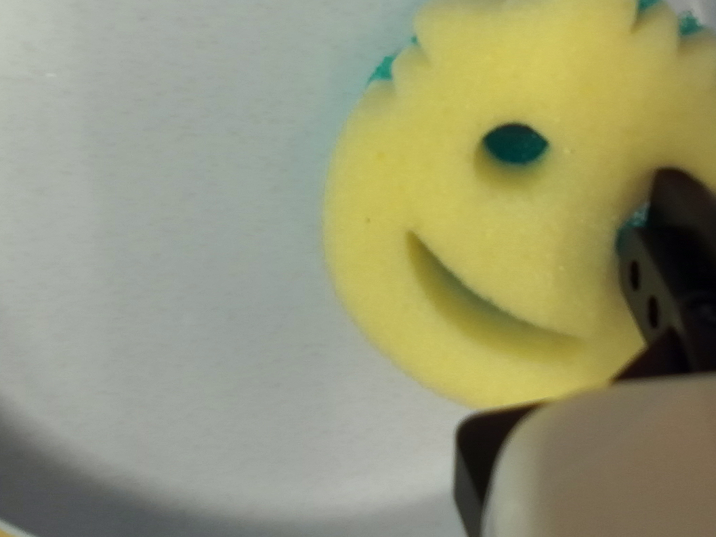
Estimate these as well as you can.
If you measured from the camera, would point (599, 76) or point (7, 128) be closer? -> Point (599, 76)
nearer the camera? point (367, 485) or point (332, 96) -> Point (332, 96)
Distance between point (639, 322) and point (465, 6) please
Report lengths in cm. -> 7.0 centimeters
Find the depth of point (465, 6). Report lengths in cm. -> 13.4 centimeters
